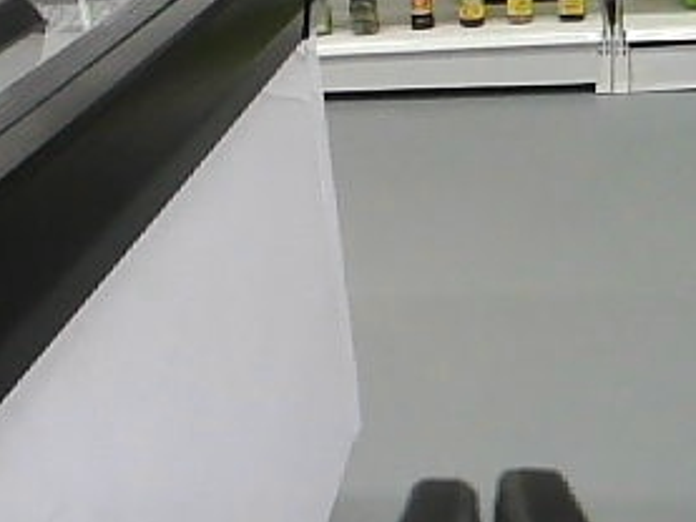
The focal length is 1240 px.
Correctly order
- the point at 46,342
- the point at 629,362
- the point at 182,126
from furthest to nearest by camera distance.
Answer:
the point at 629,362 > the point at 182,126 > the point at 46,342

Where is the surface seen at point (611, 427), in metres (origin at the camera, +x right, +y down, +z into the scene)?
(0.367, 0.235, 1.713)

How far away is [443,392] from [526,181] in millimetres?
811

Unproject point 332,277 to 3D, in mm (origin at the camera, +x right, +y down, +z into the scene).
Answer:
(-12, 13, 960)

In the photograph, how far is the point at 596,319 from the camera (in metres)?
1.984

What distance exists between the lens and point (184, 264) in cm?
67.9

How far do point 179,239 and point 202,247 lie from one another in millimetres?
43

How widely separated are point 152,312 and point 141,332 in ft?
0.050

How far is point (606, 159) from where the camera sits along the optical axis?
8.492 ft

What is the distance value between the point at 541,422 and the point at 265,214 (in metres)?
1.017

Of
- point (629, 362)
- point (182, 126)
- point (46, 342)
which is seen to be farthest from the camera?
point (629, 362)

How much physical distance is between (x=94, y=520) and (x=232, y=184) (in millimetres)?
263

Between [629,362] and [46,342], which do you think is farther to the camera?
[629,362]

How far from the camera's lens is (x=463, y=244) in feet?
7.529

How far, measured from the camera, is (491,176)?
257.5 cm

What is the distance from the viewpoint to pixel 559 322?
2.000 meters

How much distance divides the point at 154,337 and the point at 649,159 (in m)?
2.077

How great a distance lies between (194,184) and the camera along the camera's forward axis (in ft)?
2.253

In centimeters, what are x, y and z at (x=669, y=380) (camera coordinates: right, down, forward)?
(47.3, 17.8, 179.9)

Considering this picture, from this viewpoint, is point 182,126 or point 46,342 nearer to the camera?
point 46,342

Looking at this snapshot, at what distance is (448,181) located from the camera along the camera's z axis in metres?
2.588

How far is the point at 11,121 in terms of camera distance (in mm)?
521
